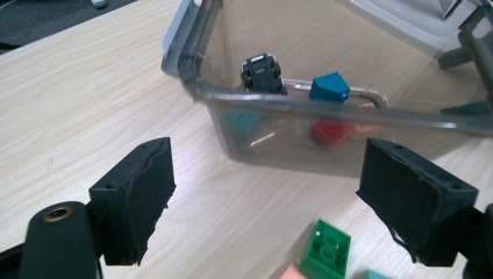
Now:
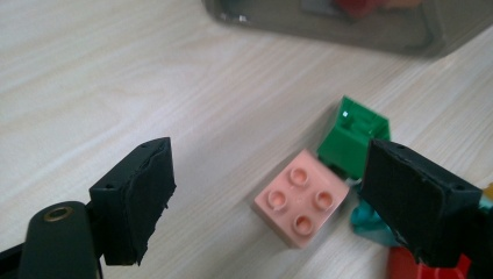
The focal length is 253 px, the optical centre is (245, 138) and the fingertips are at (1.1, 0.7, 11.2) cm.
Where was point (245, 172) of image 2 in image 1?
[253, 277]
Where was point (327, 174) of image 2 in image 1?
out of view
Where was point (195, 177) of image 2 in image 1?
out of view
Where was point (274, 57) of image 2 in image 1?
[272, 184]
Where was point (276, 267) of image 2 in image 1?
out of view
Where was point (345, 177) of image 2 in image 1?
out of view
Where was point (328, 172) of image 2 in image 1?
out of view
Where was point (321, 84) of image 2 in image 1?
[305, 204]
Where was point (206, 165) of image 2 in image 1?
[227, 274]
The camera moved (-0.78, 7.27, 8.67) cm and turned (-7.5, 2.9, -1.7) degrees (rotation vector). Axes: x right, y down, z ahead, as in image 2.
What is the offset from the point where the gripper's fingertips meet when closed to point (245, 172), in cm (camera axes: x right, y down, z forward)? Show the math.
In image 1: (253, 277)
Lens distortion: small
Corrected for the turn = (253, 277) rotated by (7.5, -2.9, 1.7) degrees = (237, 237)
Disparity in y = 237 - 172 = 65 px
Pixels from centre = 237 - 138 = 99 px
Depth = (focal length * move down - pixels from centre * move ahead) / disparity = (253 * 7.27 - 99 * 8.67) / 65 = (1839.31 - 858.33) / 65 = 980.98 / 65 = 15.1 cm
Right of the camera = (x - centre x) * depth / focal length = (245 - 245) * 15.1 / 253 = 0.0 cm
Down from the camera = (y - centre y) * depth / focal length = (172 - 138) * 15.1 / 253 = 2.0 cm
From the fingertips = (right, down, depth) - fingertips = (0.0, 2.0, 15.1) - (1.1, 0.7, 11.2) = (-1.1, 1.3, 3.9) cm
If I closed now, would that point be between the fingertips? no
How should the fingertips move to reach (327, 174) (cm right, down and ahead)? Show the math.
In image 1: out of view, so can't triangulate
Estimated depth ≈ 12.9 cm
Right of the camera = (x - centre x) * depth / focal length = (327 - 245) * 12.9 / 253 = 4.2 cm
Down from the camera = (y - centre y) * depth / focal length = (174 - 138) * 12.9 / 253 = 1.8 cm
From the fingertips = (right, down, depth) - fingertips = (4.2, 1.8, 12.9) - (1.1, 0.7, 11.2) = (3.1, 1.1, 1.7) cm
If I closed now, would that point be between the fingertips? maybe
